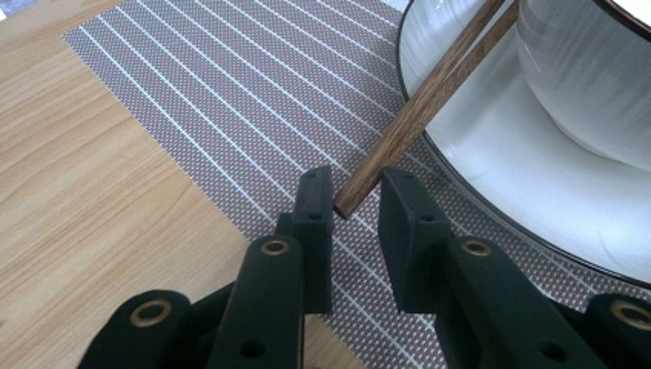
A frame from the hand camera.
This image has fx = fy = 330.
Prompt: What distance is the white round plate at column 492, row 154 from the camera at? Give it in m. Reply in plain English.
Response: About 0.139 m from the camera.

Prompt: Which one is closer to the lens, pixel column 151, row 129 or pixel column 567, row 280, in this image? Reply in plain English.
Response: The closer one is pixel column 567, row 280.

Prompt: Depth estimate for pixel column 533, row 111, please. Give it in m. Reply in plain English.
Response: It's about 0.147 m away.

